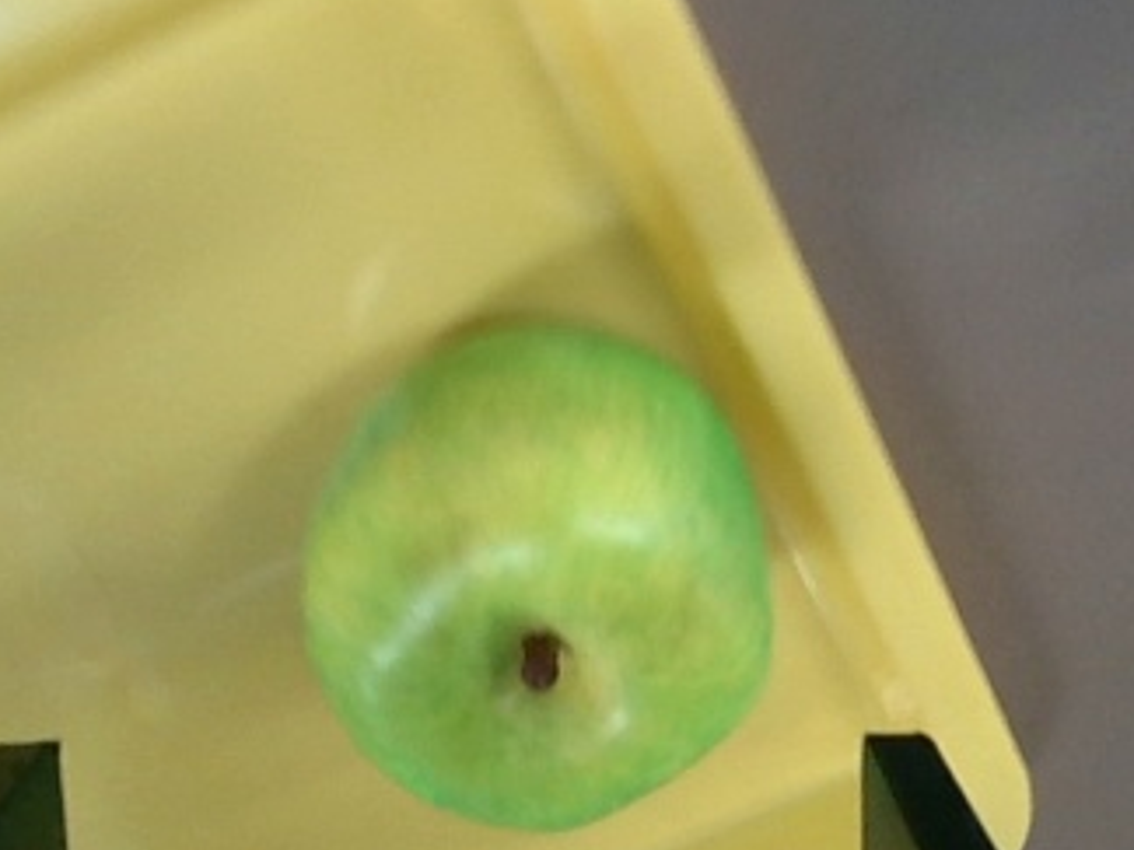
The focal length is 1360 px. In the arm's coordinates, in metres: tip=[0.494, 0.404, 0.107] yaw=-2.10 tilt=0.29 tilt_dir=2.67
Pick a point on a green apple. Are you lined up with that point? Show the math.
Green apple: pixel (533, 547)
Spot straight below the gripper: (476, 491)
Gap right in the picture ≈ 0.009 m
Gap up in the picture ≈ -0.005 m
Picture right, in the arm's axes = (cos(yaw), sin(yaw)) = (cos(-2.10), sin(-2.10)) = (-0.505, -0.863)
Picture up, in the arm's axes = (-sin(yaw), cos(yaw)) = (0.863, -0.505)
Move = gap right × picture right + gap up × picture up = 0.009 × (-0.505, -0.863) + (-0.005) × (0.863, -0.505) = (-0.009, -0.005) m
Target = tip + move = (0.494, 0.404) + (-0.009, -0.005) = (0.485, 0.399) m
Length of the move = √((-0.009)² + (-0.005)²) = 0.010 m
Lined up (within 0.02 m)? 0.010 < 0.02, so yes
